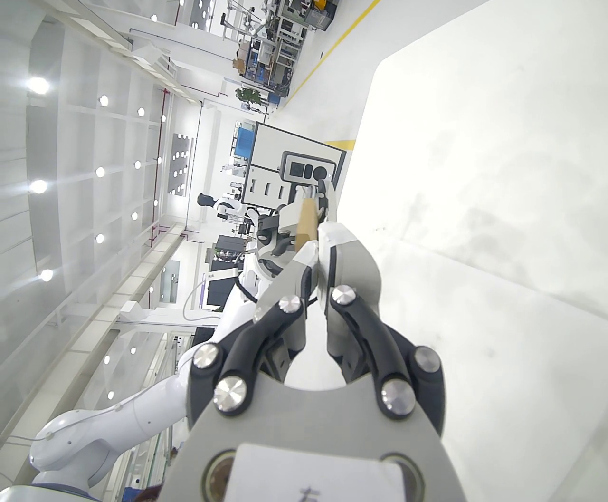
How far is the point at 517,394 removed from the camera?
0.20 metres

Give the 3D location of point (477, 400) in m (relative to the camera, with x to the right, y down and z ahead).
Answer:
(0.165, 0.162, 0.227)

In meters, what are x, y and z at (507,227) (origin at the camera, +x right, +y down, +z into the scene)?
(0.191, -0.015, 0.226)

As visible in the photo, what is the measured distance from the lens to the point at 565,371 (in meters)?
0.17

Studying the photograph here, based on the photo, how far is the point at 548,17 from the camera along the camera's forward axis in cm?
19.9

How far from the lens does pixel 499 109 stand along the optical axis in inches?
9.72

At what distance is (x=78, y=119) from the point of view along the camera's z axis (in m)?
3.25

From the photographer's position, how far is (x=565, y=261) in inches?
7.10

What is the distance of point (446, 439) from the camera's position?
25.0 centimetres

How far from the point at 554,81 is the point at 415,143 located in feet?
0.59

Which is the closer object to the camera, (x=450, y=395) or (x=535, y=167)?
(x=535, y=167)

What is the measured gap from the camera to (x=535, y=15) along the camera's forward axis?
0.21m

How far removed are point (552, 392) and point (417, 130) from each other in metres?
0.36

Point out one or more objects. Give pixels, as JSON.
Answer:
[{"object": "brass lock", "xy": [306, 217]}]

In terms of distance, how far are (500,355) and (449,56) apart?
1.295ft

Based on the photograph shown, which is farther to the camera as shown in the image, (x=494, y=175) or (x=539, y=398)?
(x=494, y=175)

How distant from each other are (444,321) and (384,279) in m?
0.12

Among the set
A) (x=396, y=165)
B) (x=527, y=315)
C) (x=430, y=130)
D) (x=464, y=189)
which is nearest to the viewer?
(x=527, y=315)
